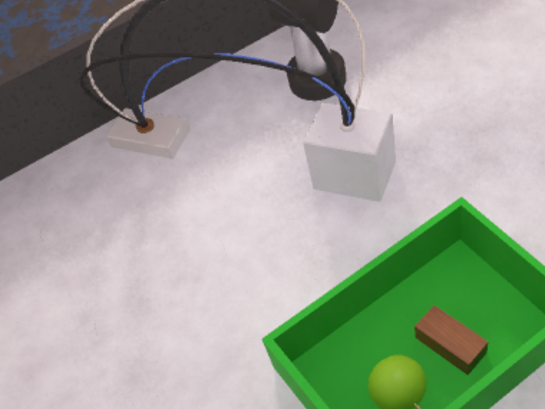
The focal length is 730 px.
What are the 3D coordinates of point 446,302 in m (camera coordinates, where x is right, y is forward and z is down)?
(0.213, 0.872, 0.119)

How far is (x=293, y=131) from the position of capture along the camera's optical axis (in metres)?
1.104

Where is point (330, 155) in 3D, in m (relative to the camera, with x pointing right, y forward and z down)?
(0.076, 0.950, -0.063)

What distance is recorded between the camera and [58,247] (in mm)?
1046

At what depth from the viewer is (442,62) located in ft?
3.734

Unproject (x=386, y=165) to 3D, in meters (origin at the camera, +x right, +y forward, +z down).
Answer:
(0.154, 0.979, -0.052)

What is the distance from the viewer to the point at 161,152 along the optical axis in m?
1.109

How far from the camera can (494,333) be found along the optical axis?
834 millimetres

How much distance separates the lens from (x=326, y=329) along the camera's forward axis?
0.862 metres

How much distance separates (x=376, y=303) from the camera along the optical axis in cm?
89.0

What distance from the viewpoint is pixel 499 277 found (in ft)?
2.883

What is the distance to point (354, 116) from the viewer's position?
0.940m
